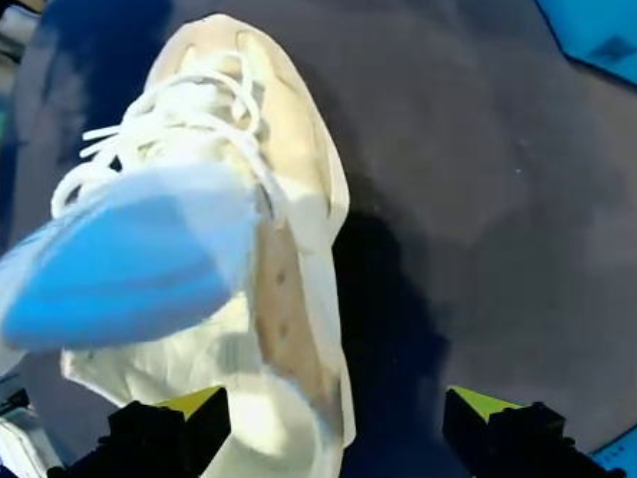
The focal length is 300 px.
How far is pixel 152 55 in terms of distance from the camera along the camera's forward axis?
194mm

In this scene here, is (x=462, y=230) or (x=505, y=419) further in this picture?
(x=462, y=230)

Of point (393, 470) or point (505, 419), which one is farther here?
point (393, 470)

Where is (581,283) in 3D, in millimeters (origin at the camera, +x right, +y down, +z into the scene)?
(203, 26, 166)

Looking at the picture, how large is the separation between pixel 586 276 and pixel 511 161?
4.34 inches

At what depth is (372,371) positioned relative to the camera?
179mm

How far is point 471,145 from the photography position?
0.575 feet

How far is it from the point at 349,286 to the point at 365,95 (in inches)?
4.88

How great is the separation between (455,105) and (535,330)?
0.554 feet

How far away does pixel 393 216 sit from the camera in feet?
0.587

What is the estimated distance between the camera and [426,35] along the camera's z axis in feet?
0.583

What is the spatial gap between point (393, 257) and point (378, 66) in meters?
0.130

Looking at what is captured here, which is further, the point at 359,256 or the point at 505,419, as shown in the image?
the point at 359,256

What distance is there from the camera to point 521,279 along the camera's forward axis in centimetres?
17.1

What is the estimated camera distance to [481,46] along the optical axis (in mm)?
174

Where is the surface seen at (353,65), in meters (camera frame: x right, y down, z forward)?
(0.022, -0.120, 0.182)

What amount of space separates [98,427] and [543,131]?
0.471 meters

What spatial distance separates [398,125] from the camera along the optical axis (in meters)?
0.179

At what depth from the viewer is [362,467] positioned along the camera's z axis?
0.178 m

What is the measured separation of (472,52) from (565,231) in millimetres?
151

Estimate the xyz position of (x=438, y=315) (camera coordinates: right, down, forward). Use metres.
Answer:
(0.076, 0.047, 0.176)
